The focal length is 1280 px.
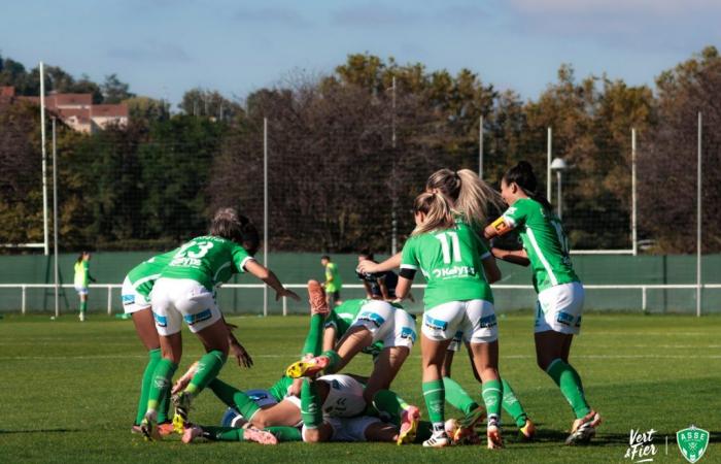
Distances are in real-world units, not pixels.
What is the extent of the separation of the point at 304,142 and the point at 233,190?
293cm

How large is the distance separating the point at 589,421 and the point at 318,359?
2.05m

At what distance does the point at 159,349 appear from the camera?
10750mm

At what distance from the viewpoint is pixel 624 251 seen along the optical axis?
42.1m

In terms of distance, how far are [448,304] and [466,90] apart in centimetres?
5433

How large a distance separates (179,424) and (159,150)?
114 feet

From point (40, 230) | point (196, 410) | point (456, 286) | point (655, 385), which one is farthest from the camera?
point (40, 230)

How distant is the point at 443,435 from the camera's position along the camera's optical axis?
30.5 feet

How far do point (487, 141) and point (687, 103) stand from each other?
23.5ft

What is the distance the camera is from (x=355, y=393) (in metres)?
9.94

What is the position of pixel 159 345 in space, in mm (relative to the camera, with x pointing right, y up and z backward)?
(-1703, -963, -10797)

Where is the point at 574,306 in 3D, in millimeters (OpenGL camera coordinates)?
(1655, -578, -9883)

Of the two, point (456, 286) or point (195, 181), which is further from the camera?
point (195, 181)

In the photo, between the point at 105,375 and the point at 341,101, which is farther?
the point at 341,101

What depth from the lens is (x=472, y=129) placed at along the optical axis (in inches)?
2116

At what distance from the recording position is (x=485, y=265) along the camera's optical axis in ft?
31.7

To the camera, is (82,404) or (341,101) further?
(341,101)

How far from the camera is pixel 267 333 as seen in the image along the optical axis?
27.4m

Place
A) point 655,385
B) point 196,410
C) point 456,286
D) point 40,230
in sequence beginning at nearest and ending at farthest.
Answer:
1. point 456,286
2. point 196,410
3. point 655,385
4. point 40,230

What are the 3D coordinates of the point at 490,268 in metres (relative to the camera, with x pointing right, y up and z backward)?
(0.99, -0.28, -9.73)

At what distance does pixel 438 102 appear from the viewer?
204 feet

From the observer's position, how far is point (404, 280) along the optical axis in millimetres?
9578

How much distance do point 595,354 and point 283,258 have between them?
1977cm
